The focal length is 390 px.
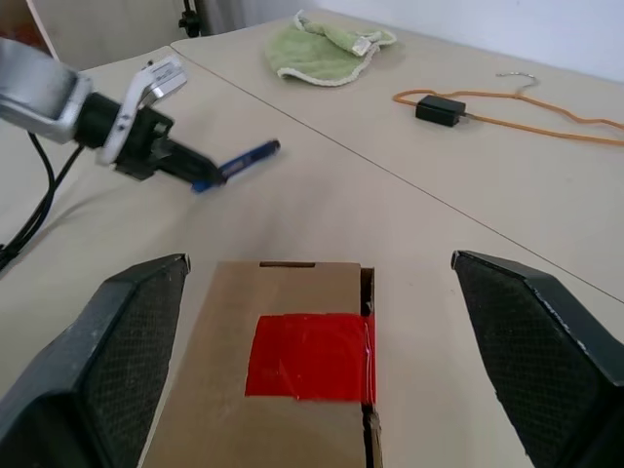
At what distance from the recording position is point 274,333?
19.7 centimetres

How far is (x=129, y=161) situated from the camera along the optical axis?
30.6cm

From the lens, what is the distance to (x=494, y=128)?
1.472 ft

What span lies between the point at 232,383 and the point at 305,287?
2.62 inches

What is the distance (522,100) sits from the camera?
495 millimetres

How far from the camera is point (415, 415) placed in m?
0.216

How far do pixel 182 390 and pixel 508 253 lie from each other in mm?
255

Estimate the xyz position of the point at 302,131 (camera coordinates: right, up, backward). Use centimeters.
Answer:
(-0.4, 12.7, -47.7)

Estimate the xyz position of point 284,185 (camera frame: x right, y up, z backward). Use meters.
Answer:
(-0.022, 0.049, -0.393)

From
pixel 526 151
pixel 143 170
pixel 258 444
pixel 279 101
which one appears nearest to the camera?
pixel 258 444

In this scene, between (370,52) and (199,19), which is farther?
(199,19)

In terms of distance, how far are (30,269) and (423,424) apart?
1.080 feet

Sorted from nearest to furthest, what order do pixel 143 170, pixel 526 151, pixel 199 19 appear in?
pixel 143 170 < pixel 526 151 < pixel 199 19

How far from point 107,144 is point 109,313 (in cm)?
26.0

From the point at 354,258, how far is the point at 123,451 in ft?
0.841

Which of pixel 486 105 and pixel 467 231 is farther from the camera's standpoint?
pixel 486 105

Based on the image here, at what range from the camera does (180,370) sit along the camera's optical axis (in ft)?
0.611

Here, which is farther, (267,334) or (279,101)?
(279,101)

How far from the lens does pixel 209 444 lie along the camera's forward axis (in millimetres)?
159

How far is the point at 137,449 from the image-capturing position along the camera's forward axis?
71 millimetres

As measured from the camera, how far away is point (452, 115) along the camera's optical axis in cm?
45.1

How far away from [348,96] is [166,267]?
0.506 metres

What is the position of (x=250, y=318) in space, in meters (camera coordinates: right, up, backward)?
(-0.030, -0.045, -0.207)
